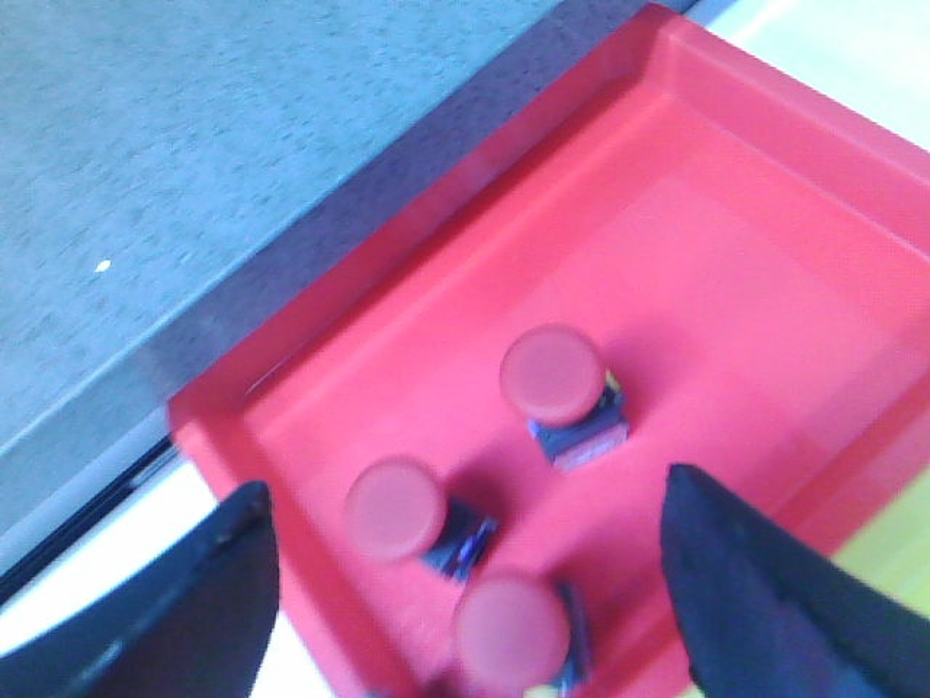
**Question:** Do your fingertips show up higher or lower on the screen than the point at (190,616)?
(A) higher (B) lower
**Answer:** A

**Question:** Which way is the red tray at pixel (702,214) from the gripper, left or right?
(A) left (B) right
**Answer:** B

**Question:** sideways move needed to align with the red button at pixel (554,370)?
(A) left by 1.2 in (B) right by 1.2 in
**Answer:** B

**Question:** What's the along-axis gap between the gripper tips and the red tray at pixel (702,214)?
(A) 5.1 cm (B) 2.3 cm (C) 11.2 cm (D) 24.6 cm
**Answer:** D

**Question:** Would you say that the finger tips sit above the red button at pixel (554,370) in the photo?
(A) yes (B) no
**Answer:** B

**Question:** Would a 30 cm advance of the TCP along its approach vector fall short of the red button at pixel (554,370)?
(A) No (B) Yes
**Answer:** A

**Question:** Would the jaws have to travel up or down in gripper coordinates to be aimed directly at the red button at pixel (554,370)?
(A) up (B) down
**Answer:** B

